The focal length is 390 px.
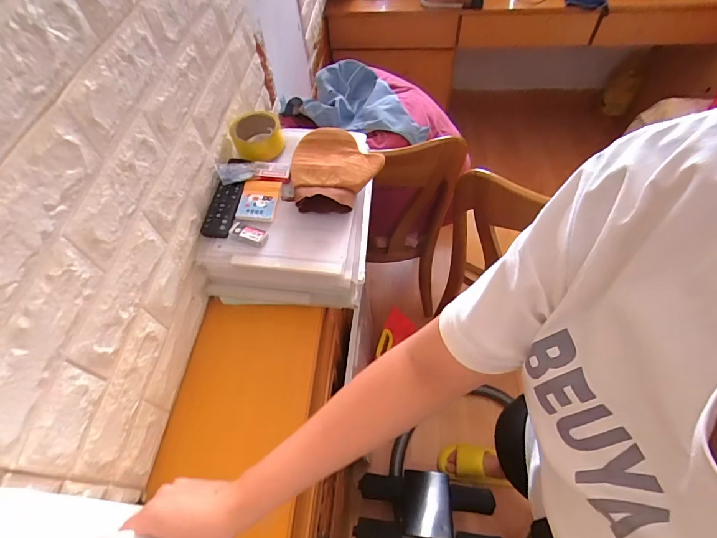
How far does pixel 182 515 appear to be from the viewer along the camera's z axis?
367mm

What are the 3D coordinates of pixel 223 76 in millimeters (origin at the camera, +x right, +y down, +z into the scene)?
(-246, -351, 705)

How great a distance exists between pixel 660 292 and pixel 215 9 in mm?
776

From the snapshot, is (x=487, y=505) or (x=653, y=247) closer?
(x=653, y=247)

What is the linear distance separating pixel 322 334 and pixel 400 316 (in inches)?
18.72

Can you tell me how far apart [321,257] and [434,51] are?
1491 mm

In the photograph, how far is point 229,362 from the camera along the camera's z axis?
2.465 feet

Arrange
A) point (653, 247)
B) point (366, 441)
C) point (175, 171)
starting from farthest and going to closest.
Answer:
1. point (175, 171)
2. point (366, 441)
3. point (653, 247)

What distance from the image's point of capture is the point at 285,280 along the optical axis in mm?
631

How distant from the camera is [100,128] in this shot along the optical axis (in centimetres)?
41.9

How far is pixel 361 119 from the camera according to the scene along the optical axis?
94.8 cm

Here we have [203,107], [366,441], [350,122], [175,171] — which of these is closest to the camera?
[366,441]

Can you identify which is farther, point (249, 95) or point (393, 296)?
point (393, 296)

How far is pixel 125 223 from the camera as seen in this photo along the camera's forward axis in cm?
46.6

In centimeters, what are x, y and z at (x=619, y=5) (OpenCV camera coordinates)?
(92.2, -92.8, 136.7)

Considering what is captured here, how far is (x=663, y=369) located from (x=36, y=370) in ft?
1.597

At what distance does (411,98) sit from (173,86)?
66.7 cm

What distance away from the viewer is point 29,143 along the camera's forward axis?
34.1 centimetres

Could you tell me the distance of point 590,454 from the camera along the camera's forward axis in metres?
0.275

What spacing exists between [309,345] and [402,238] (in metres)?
0.589

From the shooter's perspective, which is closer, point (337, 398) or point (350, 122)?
point (337, 398)

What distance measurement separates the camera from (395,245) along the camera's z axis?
1287 millimetres

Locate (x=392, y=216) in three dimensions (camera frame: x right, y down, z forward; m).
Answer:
(0.099, -0.153, 1.127)
